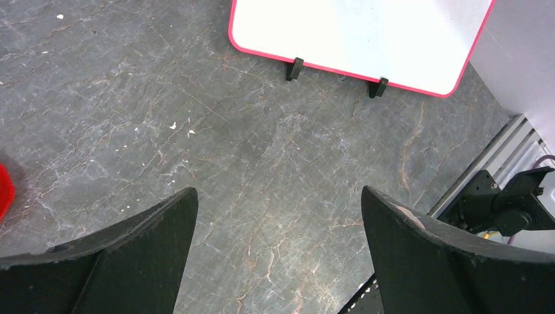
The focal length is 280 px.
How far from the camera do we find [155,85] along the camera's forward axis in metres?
0.39

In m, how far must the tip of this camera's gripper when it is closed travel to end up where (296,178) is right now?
0.28

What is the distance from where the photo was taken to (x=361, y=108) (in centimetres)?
49.6

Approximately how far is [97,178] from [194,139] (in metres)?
0.13

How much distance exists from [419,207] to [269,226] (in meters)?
0.27

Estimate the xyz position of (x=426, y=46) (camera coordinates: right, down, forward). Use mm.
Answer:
(244, -188, 474)

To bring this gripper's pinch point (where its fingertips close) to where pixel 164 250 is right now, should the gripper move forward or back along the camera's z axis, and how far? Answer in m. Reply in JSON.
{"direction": "back", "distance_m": 0.044}

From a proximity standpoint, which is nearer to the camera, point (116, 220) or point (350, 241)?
point (116, 220)

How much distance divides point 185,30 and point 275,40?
0.14 metres

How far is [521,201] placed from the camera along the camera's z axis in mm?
393

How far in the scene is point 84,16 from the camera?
38.0 centimetres

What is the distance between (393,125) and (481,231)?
0.780ft

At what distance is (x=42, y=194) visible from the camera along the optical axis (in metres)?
0.32

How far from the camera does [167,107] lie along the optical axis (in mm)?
390

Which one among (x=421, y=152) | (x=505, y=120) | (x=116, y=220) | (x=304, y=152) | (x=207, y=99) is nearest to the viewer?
(x=116, y=220)

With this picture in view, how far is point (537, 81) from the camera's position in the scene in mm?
587

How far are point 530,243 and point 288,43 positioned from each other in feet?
1.99

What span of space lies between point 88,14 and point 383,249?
0.47 meters

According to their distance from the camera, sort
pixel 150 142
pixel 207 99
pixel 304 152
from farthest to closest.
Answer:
pixel 304 152
pixel 207 99
pixel 150 142

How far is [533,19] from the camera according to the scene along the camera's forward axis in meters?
0.54

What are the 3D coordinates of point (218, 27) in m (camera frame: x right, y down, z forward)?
(-0.099, -0.203, 0.439)

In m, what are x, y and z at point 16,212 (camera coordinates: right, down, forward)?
(-0.297, 0.061, 0.313)

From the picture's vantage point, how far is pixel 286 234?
1.331ft

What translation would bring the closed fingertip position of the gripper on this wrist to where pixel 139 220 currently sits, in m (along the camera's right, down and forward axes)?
(-0.048, 0.003, -0.052)

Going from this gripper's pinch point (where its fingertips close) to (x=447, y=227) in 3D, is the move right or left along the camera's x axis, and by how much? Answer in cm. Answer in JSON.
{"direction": "right", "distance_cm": 5.6}

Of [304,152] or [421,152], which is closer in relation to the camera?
[304,152]

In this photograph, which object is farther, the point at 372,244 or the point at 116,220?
the point at 116,220
